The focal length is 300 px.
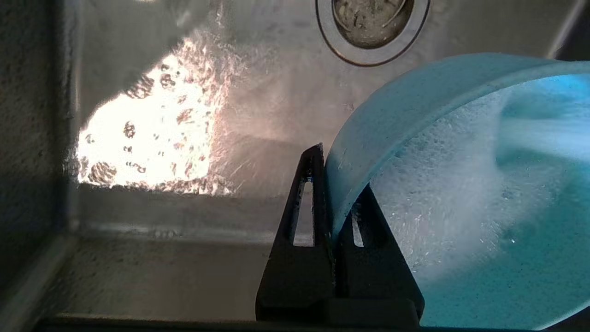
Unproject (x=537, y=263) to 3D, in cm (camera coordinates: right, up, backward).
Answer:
(12.9, -5.1, -15.8)

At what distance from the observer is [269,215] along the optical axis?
0.33 metres

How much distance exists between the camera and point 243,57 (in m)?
0.27

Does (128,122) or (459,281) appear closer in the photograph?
(459,281)

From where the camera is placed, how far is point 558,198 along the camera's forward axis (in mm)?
154

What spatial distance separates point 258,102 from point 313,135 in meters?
0.07

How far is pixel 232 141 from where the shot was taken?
0.953 ft

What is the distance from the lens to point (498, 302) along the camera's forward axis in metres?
0.16

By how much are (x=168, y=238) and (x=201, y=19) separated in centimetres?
20.8

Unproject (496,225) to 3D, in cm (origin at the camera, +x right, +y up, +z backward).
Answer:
(11.5, -3.2, -17.0)

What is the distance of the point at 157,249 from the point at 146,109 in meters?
0.13

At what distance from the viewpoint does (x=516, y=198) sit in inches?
6.46

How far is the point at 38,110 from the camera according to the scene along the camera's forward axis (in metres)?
0.21

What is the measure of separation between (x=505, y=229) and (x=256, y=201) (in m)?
0.22

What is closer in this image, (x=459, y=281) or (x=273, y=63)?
(x=459, y=281)

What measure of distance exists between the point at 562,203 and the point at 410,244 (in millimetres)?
78

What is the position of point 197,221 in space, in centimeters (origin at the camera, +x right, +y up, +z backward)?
(-9.9, -5.4, -30.9)

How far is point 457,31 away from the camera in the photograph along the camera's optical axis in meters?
0.31

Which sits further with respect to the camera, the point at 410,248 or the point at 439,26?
the point at 439,26

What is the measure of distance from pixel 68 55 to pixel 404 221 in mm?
267

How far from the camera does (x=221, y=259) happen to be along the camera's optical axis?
30.1 centimetres
